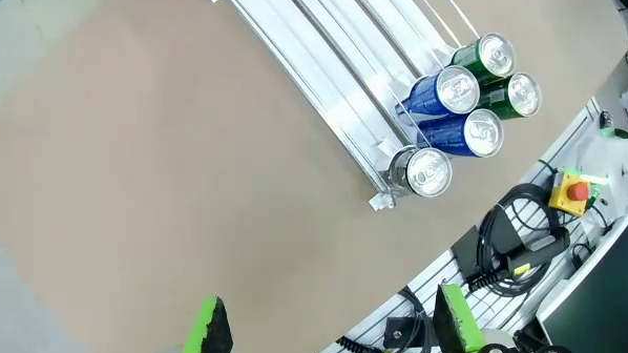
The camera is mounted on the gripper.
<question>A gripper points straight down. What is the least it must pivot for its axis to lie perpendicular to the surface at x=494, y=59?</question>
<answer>About 2°.</answer>
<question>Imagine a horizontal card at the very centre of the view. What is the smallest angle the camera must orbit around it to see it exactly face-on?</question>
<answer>About 8°.</answer>
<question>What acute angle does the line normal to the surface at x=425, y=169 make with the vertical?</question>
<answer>About 3°.</answer>
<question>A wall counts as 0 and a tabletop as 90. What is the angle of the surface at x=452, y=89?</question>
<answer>About 84°.</answer>
